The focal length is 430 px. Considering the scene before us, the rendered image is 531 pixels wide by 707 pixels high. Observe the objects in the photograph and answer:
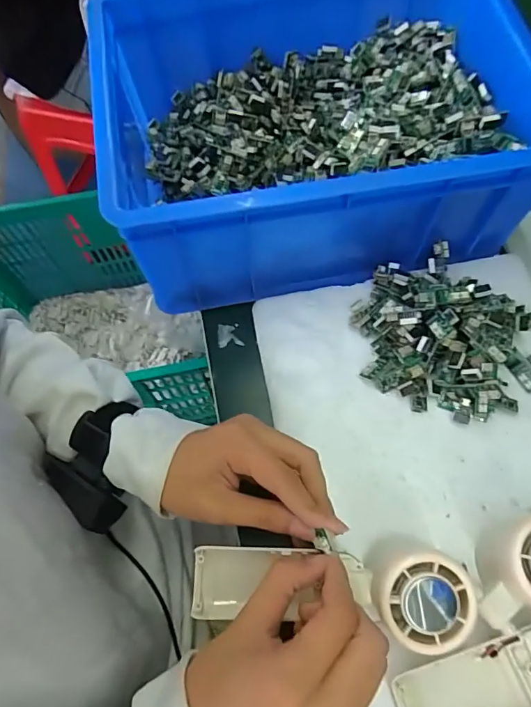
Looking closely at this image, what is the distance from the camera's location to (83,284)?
115.1 cm

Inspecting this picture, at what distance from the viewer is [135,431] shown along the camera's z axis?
0.993 ft

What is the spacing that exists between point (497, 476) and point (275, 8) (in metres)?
0.448

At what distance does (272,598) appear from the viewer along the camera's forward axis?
0.742 feet

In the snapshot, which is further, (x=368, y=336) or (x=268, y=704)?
(x=368, y=336)

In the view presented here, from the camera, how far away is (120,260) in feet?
3.732

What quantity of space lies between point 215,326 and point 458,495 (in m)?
0.249

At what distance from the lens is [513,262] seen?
40.1cm

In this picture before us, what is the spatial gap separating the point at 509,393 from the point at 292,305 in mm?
195

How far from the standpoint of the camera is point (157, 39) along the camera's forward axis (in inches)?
17.27

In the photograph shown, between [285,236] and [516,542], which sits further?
[285,236]

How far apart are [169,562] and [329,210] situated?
0.353m

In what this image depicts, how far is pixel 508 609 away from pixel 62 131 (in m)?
1.119

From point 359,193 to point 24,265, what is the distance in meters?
0.981

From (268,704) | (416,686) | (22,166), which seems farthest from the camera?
(22,166)

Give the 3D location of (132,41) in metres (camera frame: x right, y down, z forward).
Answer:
(-0.124, -0.288, 0.439)

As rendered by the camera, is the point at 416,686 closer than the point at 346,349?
Yes

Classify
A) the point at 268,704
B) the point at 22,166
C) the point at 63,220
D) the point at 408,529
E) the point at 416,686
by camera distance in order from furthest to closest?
the point at 22,166 → the point at 63,220 → the point at 408,529 → the point at 416,686 → the point at 268,704

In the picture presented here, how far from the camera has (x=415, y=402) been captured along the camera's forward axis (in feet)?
1.110

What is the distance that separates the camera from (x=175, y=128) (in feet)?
1.474

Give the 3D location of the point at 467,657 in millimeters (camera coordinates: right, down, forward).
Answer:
(125, 190, 247)

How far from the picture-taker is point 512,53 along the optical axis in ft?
1.146

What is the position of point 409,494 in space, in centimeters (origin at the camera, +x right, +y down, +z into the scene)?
(11.0, 11.0, 31.4)
